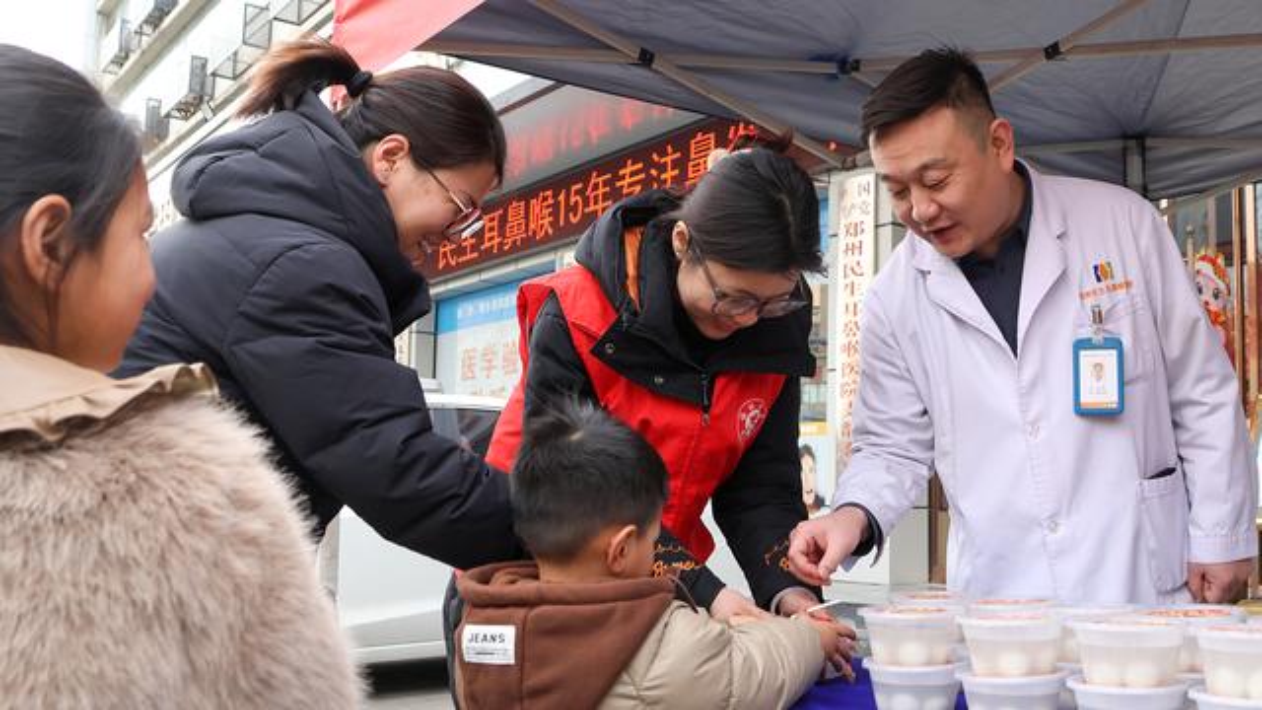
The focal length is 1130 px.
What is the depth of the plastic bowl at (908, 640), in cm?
133.5
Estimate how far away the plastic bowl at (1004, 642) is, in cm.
123.2
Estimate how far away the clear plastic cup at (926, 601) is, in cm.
156.9
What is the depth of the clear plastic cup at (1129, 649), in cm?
114.8
